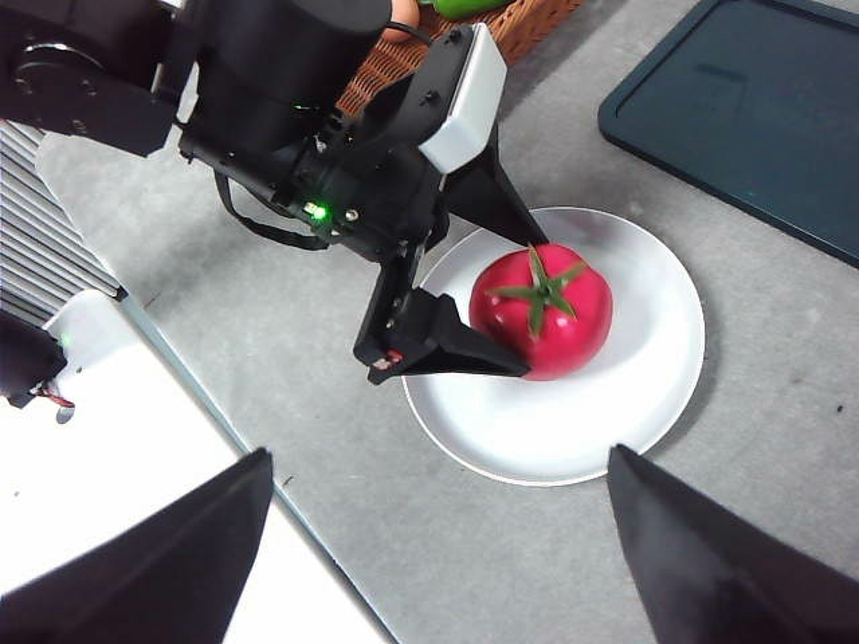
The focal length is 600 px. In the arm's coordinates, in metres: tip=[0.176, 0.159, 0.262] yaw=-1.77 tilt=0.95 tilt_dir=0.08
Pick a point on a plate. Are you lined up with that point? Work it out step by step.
Plate: pixel (646, 389)
Where the gripper would land if it went straight down: (598, 596)
Offset right in the picture ≈ 0.042 m
Offset up in the picture ≈ 0.107 m
Picture right, in the arm's axes = (cos(yaw), sin(yaw)) = (cos(-1.77), sin(-1.77)) = (-0.198, -0.980)
Picture up, in the arm's axes = (-sin(yaw), cos(yaw)) = (0.980, -0.198)
Move = offset right · picture right + offset up · picture up = 0.042 · (-0.198, -0.980) + 0.107 · (0.980, -0.198) = (0.097, -0.062) m
Target = tip + move = (0.176, 0.159) + (0.097, -0.062) = (0.273, 0.097) m
Distance to move = √(0.097² + (-0.062)²) = 0.115 m
Lined up (within 0.02 m)? 0.115 ≥ 0.02, so no
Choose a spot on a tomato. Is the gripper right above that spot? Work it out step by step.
Tomato: pixel (545, 310)
Where the gripper would land if it went straight down: (598, 596)
Offset right in the picture ≈ -0.003 m
Offset up in the picture ≈ 0.134 m
Picture right, in the arm's axes = (cos(yaw), sin(yaw)) = (cos(-1.77), sin(-1.77)) = (-0.198, -0.980)
Picture up, in the arm's axes = (-sin(yaw), cos(yaw)) = (0.980, -0.198)
Move = offset right · picture right + offset up · picture up = -0.003 · (-0.198, -0.980) + 0.134 · (0.980, -0.198) = (0.132, -0.024) m
Target = tip + move = (0.176, 0.159) + (0.132, -0.024) = (0.308, 0.135) m
Distance to move = √(0.132² + (-0.024)²) = 0.134 m
Lined up (within 0.02 m)? 0.134 ≥ 0.02, so no
